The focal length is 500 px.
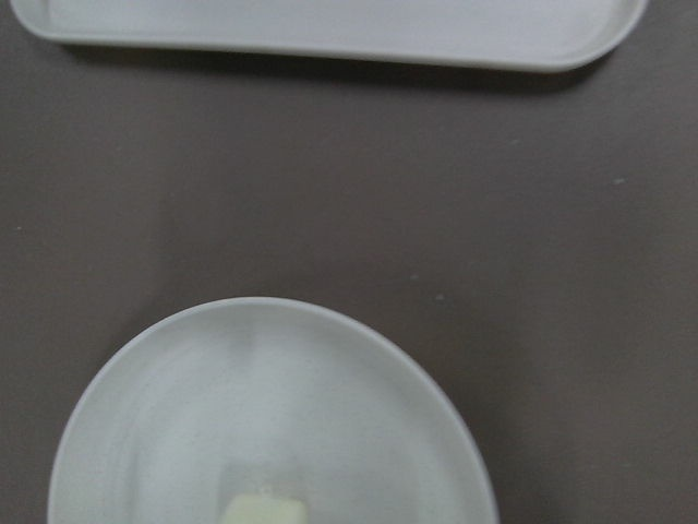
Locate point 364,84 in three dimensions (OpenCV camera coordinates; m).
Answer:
(0.007, -0.088, 0.254)

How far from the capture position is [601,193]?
0.231 meters

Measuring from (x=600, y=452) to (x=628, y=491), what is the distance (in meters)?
0.022

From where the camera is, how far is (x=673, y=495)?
22.8 centimetres

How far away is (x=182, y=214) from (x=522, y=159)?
178mm

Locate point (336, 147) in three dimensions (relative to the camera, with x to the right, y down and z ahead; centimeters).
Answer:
(-0.7, -5.7, 25.7)

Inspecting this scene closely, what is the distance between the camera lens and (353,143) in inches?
10.05

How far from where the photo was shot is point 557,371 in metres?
0.236

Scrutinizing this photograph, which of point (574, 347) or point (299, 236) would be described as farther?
point (299, 236)

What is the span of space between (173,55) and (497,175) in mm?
185

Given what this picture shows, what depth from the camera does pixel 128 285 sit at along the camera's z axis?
11.08 inches

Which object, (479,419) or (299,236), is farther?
(299,236)

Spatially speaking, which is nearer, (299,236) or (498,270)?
(498,270)

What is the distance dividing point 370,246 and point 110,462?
0.175 m

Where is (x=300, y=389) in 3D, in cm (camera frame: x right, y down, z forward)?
(-2.5, 6.4, 25.1)

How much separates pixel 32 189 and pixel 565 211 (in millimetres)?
294

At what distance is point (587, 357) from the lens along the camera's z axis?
0.234 m

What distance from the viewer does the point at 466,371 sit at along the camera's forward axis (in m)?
0.244

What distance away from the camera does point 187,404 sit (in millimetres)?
263

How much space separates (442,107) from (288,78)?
0.081m

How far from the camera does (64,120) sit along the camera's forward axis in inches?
11.48
